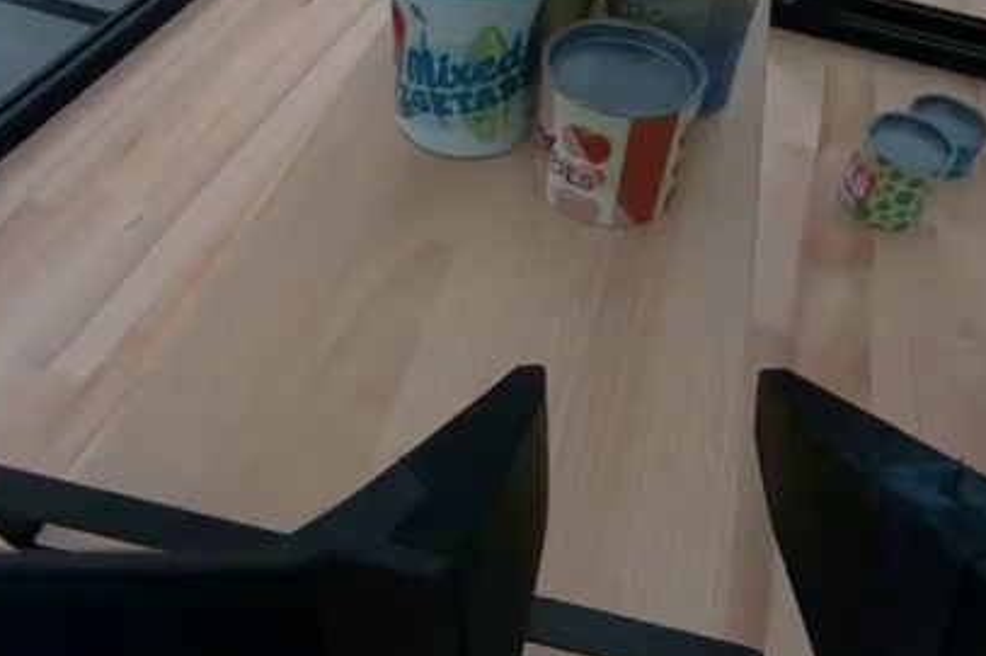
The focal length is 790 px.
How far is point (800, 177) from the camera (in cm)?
58.8
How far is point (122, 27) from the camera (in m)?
0.59
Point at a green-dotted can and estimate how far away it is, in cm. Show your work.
Position in the image: (904, 158)
Opposite edges: (866, 224), (923, 122)
Span in the image = √((923 − 866)² + (224 − 122)²) = 117 px
Real span ≈ 8.3 cm
Distance from the camera = focal length × real span / span in the image = 790 × 8.3 / 117 = 56.0 cm
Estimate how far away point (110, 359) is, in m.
0.42
